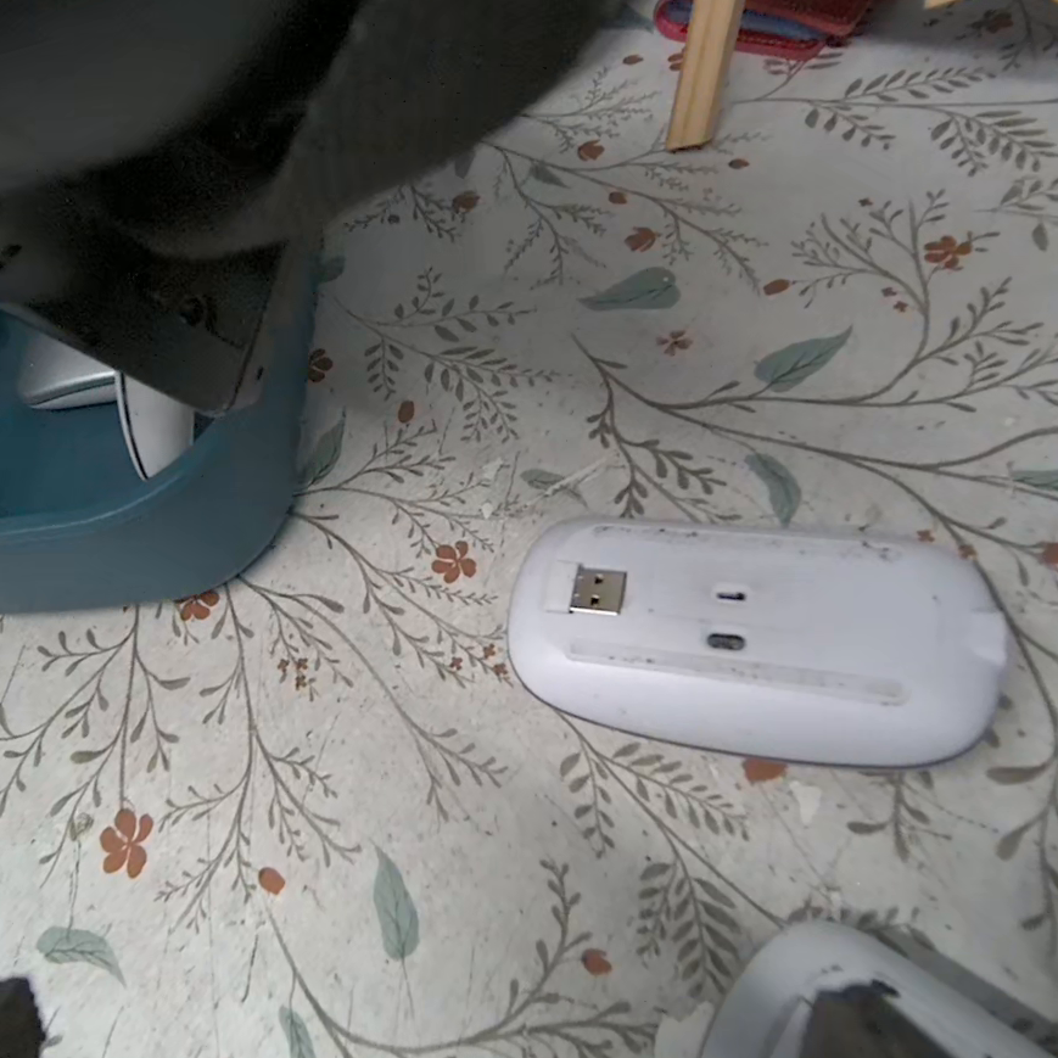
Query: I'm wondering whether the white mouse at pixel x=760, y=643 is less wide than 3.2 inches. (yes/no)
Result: Yes.
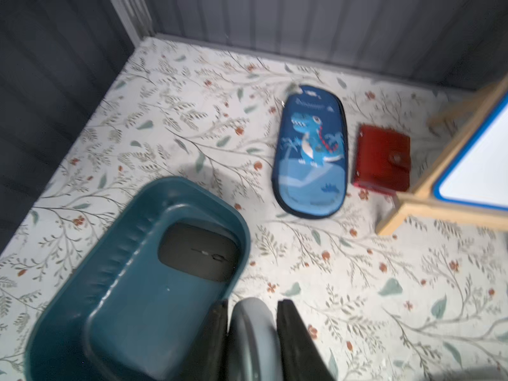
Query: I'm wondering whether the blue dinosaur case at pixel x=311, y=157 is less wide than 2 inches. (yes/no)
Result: No.
